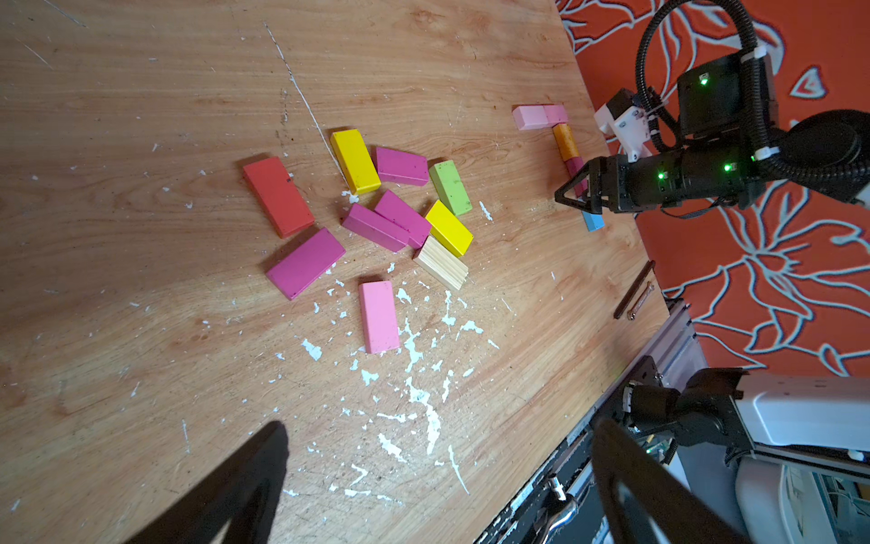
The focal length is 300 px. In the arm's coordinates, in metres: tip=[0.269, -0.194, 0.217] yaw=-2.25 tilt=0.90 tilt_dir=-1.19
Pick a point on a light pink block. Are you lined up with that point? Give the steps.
Light pink block: pixel (379, 316)
Spot straight below the gripper: (317, 388)
Gap right in the picture ≈ 0.046 m
Gap up in the picture ≈ 0.058 m
Picture right, in the arm's axes = (cos(yaw), sin(yaw)) = (cos(-2.25), sin(-2.25)) = (-0.628, -0.778)
Picture up, in the arm's axes = (-sin(yaw), cos(yaw)) = (0.778, -0.628)
Move = gap right × picture right + gap up × picture up = 0.046 × (-0.628, -0.778) + 0.058 × (0.778, -0.628) = (0.016, -0.072) m
Goal = tip + move = (0.269, -0.194) + (0.016, -0.072) = (0.285, -0.266) m
Length of the move = √(0.016² + (-0.072)²) = 0.074 m
Lined up (within 0.02 m)? 0.074 ≥ 0.02, so no
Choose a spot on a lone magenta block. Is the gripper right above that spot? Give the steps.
Lone magenta block: pixel (305, 261)
Spot straight below the gripper: (317, 388)
Gap right in the picture ≈ -0.022 m
Gap up in the picture ≈ 0.096 m
Picture right, in the arm's axes = (cos(yaw), sin(yaw)) = (cos(-2.25), sin(-2.25)) = (-0.628, -0.778)
Picture up, in the arm's axes = (-sin(yaw), cos(yaw)) = (0.778, -0.628)
Move = gap right × picture right + gap up × picture up = -0.022 × (-0.628, -0.778) + 0.096 × (0.778, -0.628) = (0.089, -0.043) m
Goal = tip + move = (0.269, -0.194) + (0.089, -0.043) = (0.358, -0.237) m
Length of the move = √(0.089² + (-0.043)²) = 0.099 m
Lined up (within 0.02 m)? 0.099 ≥ 0.02, so no
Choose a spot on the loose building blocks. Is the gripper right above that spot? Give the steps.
Loose building blocks: pixel (405, 219)
Spot straight below the gripper: (317, 388)
Gap right in the picture ≈ 0.066 m
Gap up in the picture ≈ 0.151 m
Picture right, in the arm's axes = (cos(yaw), sin(yaw)) = (cos(-2.25), sin(-2.25)) = (-0.628, -0.778)
Picture up, in the arm's axes = (-sin(yaw), cos(yaw)) = (0.778, -0.628)
Move = gap right × picture right + gap up × picture up = 0.066 × (-0.628, -0.778) + 0.151 × (0.778, -0.628) = (0.076, -0.146) m
Goal = tip + move = (0.269, -0.194) + (0.076, -0.146) = (0.345, -0.340) m
Length of the move = √(0.076² + (-0.146)²) = 0.165 m
Lined up (within 0.02 m)? 0.165 ≥ 0.02, so no
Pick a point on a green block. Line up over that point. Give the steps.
Green block: pixel (450, 185)
Spot straight below the gripper: (317, 388)
Gap right in the picture ≈ 0.120 m
Gap up in the picture ≈ 0.203 m
Picture right, in the arm's axes = (cos(yaw), sin(yaw)) = (cos(-2.25), sin(-2.25)) = (-0.628, -0.778)
Picture up, in the arm's axes = (-sin(yaw), cos(yaw)) = (0.778, -0.628)
Move = gap right × picture right + gap up × picture up = 0.120 × (-0.628, -0.778) + 0.203 × (0.778, -0.628) = (0.083, -0.221) m
Goal = tip + move = (0.269, -0.194) + (0.083, -0.221) = (0.352, -0.415) m
Length of the move = √(0.083² + (-0.221)²) = 0.236 m
Lined up to begin with (within 0.02 m)? 0.236 ≥ 0.02, so no
